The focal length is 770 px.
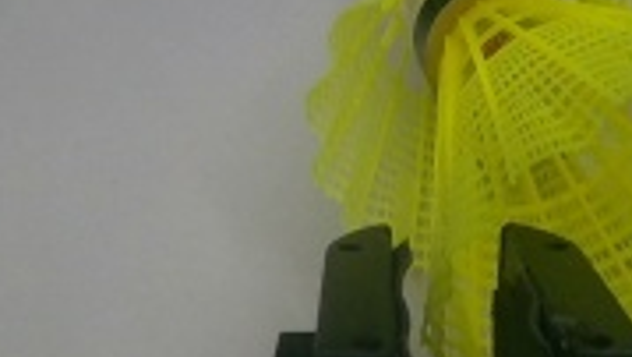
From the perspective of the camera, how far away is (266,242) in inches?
5.64

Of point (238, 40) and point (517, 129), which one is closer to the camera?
point (517, 129)

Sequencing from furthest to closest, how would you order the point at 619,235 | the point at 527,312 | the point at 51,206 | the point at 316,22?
the point at 316,22, the point at 51,206, the point at 619,235, the point at 527,312

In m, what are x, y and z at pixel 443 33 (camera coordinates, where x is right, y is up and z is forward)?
(0.019, 0.021, 0.113)

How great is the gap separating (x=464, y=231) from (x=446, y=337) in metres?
0.01

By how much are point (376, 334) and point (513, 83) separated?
1.50 inches

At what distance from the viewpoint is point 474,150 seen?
0.318 ft

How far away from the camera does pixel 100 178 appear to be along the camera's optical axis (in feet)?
0.51

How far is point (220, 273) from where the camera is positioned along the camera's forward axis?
14.0 centimetres

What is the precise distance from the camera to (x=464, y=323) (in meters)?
0.10

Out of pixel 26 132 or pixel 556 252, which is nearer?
pixel 556 252

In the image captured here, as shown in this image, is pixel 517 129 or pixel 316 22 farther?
pixel 316 22

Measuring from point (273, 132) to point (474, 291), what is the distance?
0.224 feet

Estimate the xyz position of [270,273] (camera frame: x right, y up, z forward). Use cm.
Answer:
(-0.8, -1.7, 13.9)

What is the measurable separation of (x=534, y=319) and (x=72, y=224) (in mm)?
99

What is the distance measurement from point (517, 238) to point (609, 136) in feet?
0.15

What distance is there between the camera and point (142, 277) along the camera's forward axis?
14.2 centimetres

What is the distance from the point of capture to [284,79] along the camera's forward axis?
6.56 inches

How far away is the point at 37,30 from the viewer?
184 mm

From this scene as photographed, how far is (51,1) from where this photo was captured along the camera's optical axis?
0.19 meters

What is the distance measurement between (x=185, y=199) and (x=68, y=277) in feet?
0.08

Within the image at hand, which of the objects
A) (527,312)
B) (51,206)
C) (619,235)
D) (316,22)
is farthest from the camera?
(316,22)

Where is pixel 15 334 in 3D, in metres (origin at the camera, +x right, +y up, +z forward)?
(-0.052, -0.027, 0.137)
